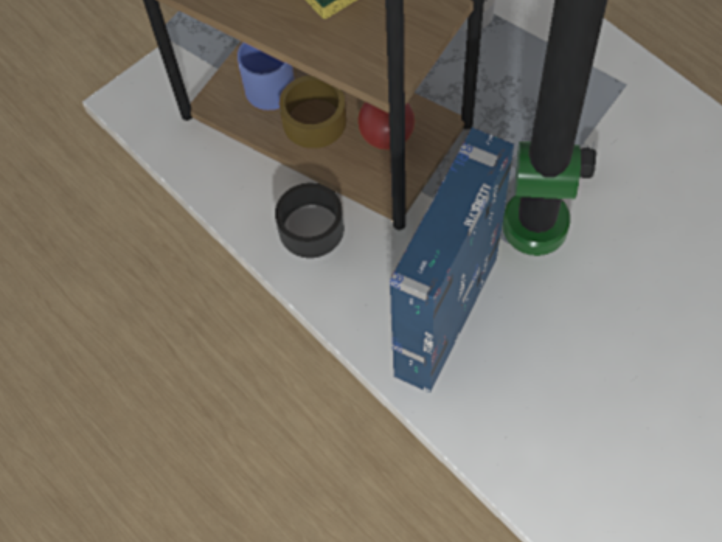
The estimated depth of the mug located at x=263, y=86 from the camera is 1.53m.
Ranking the surface at x=242, y=280 and the box located at x=449, y=260 by depth, the farther comes out as the surface at x=242, y=280.
The segment joining the mug located at x=263, y=86 and the box located at x=449, y=260 has a length of 0.50m.
The surface at x=277, y=222 sits 1.46m from the camera.
Between the surface at x=277, y=222 and the surface at x=242, y=280, the distance is 0.74m.
From the look of it, the surface at x=58, y=114 is 2.39m from the camera.
The distance between the lens and the surface at x=569, y=69 is 1.14m.
